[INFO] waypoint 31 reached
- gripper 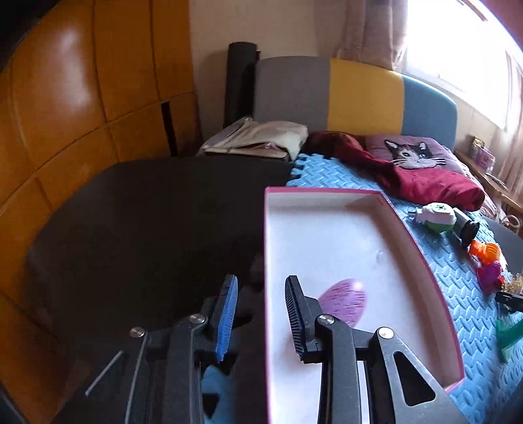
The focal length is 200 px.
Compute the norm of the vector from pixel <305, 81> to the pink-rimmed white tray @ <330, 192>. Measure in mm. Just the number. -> 813
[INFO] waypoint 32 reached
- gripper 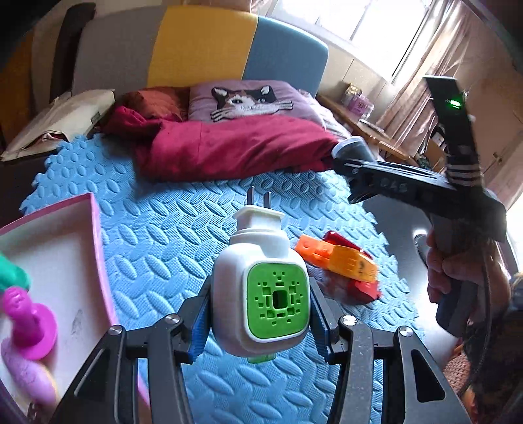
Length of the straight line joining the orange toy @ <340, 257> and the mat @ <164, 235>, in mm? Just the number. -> 171
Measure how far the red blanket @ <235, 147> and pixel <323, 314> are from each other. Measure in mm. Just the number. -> 238
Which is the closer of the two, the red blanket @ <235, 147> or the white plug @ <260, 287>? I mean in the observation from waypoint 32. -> white plug
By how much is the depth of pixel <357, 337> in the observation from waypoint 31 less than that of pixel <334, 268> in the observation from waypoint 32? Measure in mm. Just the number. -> 110
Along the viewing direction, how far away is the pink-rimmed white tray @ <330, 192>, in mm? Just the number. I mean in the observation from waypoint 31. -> 286
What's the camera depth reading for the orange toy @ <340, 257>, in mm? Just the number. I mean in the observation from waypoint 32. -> 176
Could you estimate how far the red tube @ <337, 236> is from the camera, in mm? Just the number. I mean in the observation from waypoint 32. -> 226
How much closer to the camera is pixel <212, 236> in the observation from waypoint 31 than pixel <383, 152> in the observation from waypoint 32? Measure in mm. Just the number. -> 750
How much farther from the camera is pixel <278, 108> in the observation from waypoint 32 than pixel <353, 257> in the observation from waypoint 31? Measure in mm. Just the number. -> 297
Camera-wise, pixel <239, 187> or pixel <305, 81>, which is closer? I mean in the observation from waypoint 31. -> pixel <239, 187>
